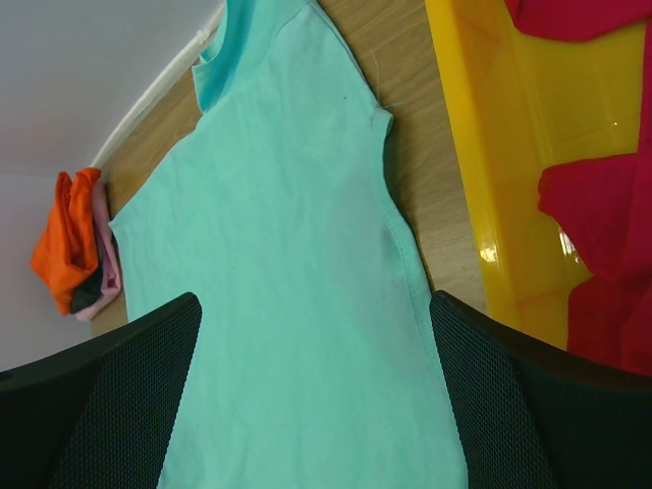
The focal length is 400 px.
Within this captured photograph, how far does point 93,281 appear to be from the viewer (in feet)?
2.21

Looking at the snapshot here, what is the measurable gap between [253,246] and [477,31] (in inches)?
10.52

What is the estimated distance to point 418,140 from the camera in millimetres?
251

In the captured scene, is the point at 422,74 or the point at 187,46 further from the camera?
the point at 187,46

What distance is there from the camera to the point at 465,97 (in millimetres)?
163

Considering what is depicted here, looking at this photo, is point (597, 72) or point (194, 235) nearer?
point (597, 72)

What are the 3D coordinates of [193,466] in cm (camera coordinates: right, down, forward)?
(-17.2, 27.7, 50.0)

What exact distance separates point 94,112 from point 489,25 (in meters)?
0.64

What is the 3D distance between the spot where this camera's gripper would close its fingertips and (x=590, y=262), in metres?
0.11

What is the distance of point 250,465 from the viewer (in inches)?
15.83

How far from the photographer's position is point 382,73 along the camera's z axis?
0.885 feet

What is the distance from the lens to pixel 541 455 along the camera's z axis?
0.237 ft

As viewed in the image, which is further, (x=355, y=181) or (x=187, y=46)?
(x=187, y=46)

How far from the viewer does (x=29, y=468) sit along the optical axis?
0.07 meters

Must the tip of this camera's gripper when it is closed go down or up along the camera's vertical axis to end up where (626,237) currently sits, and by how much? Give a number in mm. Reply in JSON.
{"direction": "up", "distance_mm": 23}

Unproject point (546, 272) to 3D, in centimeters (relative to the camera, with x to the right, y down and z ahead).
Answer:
(9.6, 1.1, 17.5)

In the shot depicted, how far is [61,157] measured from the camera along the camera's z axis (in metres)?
0.79

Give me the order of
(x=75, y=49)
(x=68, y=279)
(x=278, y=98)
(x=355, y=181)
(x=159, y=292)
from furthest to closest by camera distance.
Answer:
(x=68, y=279) > (x=159, y=292) > (x=75, y=49) > (x=278, y=98) > (x=355, y=181)

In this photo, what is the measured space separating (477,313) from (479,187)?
0.06 metres

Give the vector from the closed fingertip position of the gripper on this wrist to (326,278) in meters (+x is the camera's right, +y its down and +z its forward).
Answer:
(0.004, 0.005, 0.164)

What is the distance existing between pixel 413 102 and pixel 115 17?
1.216 ft

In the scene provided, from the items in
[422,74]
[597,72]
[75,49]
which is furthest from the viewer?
[75,49]

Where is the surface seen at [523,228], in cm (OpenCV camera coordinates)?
(8.2, -0.8, 16.9)

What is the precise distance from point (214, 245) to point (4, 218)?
0.67 metres

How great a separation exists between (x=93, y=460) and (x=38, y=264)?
0.87 m

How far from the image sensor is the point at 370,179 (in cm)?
27.6

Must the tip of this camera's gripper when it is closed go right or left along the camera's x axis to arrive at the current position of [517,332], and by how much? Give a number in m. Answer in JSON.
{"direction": "right", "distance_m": 0.054}
